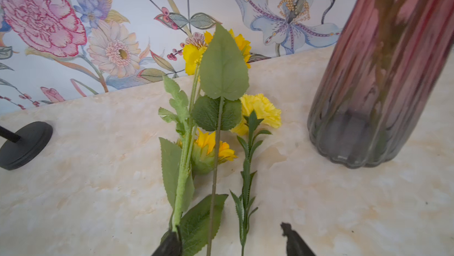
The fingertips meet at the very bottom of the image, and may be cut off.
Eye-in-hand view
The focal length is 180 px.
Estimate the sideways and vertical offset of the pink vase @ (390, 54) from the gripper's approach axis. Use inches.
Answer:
Right: 4.7 in, then up: 3.1 in.
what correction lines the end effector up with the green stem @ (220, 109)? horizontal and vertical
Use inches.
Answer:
Left: 0.7 in, then up: 0.4 in.
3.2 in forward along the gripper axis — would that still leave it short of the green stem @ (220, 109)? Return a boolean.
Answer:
True
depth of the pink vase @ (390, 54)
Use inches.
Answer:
About 5.5 in.
